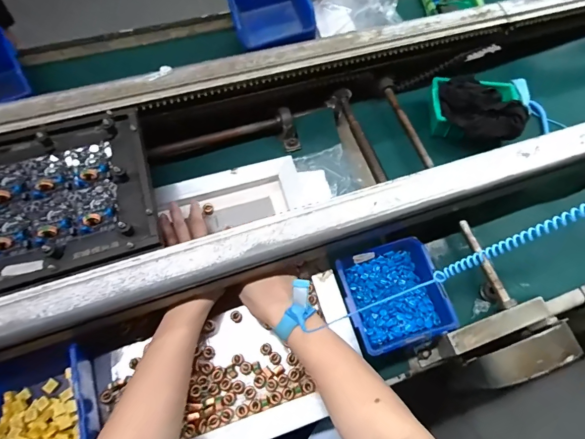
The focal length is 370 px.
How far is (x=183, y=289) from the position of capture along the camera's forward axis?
0.434 meters

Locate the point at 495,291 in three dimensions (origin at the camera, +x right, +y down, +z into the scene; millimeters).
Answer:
(282, 100, 490)

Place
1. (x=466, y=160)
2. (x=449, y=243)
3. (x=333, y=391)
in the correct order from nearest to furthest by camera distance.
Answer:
(x=333, y=391) → (x=466, y=160) → (x=449, y=243)

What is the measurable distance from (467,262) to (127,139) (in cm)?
44.3

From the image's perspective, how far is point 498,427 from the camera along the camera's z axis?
977 millimetres

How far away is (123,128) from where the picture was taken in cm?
51.3

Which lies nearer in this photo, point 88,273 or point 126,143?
point 88,273

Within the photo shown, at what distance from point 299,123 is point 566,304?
19.35 inches

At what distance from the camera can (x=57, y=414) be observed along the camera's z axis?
0.458 metres

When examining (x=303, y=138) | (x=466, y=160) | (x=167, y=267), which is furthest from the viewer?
(x=303, y=138)

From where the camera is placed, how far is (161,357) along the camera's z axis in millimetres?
408

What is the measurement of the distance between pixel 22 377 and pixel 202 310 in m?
0.224

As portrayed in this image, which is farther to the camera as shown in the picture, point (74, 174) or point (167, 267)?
point (74, 174)

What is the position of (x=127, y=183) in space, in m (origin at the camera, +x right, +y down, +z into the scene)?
(-0.200, -0.045, 0.483)

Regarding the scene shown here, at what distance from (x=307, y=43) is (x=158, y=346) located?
472 millimetres

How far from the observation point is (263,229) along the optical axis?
438mm

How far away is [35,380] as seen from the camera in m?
0.485

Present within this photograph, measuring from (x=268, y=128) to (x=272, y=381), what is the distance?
0.378m

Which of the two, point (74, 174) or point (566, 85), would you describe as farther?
point (566, 85)

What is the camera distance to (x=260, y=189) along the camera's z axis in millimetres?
591

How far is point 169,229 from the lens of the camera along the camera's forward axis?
20.67 inches

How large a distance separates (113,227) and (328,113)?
36.8 centimetres

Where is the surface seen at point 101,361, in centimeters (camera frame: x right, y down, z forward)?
(-23.5, 17.7, 49.3)
